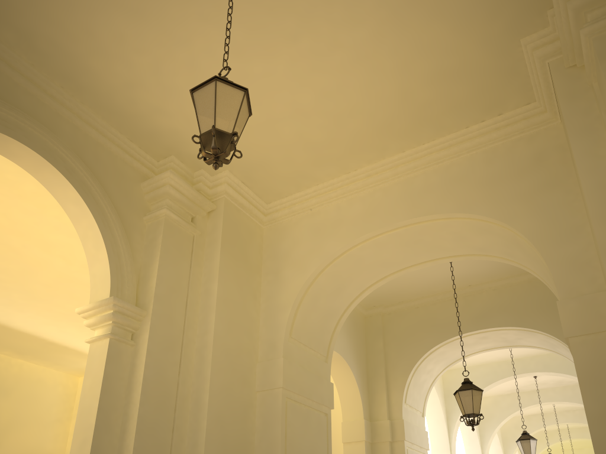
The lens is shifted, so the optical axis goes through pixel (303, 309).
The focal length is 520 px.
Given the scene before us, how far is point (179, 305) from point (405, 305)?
20.4 ft

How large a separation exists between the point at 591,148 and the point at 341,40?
2799mm

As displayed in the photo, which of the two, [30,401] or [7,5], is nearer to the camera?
[7,5]

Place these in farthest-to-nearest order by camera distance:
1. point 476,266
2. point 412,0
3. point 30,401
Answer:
1. point 30,401
2. point 476,266
3. point 412,0

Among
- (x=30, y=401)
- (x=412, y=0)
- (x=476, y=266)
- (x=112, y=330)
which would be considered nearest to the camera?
(x=412, y=0)

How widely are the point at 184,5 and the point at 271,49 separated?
3.28ft

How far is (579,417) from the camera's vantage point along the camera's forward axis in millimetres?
20524

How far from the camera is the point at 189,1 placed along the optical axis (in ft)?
17.2

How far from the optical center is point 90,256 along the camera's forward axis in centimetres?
648

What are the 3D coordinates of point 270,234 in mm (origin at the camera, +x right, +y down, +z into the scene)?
(-529, -1213, 8349)

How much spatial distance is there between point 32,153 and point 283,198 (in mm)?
3617

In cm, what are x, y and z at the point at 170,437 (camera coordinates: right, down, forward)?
(-159, 153, 621)

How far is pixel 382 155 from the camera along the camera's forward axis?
7.29 metres

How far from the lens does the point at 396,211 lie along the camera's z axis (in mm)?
7181

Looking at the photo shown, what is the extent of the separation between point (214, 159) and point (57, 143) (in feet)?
11.0

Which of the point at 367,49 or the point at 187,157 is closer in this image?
the point at 367,49

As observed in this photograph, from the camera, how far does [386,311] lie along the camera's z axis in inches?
468

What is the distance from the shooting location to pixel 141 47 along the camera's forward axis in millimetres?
5721

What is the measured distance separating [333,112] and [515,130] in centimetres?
231

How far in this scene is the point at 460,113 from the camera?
657 centimetres

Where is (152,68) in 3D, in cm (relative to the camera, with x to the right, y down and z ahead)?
(-173, -278, 597)

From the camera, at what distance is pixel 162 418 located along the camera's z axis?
6170 millimetres

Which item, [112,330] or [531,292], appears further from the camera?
[531,292]
